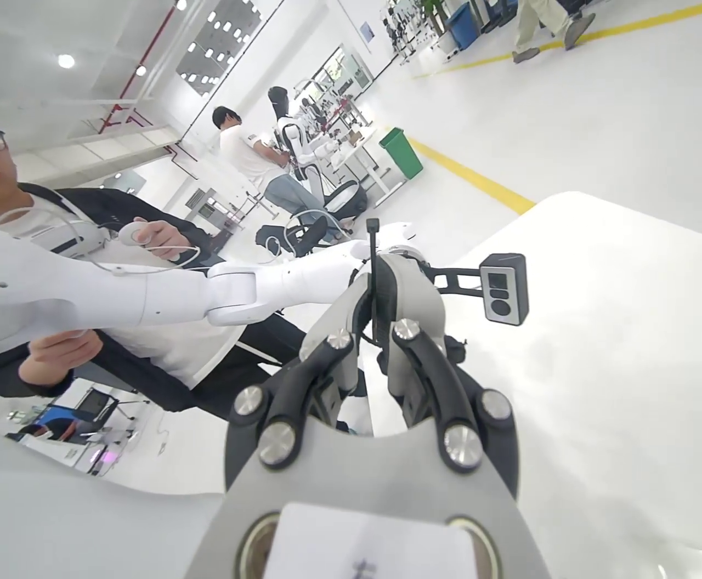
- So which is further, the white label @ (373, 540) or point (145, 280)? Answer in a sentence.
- That would be point (145, 280).
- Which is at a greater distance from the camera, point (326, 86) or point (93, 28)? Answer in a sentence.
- It would be point (326, 86).
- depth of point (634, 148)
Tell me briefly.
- Somewhere near 1.257 m.
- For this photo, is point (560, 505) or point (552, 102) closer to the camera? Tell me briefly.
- point (560, 505)
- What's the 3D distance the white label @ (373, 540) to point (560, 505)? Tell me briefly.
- Around 0.379 m, point to point.
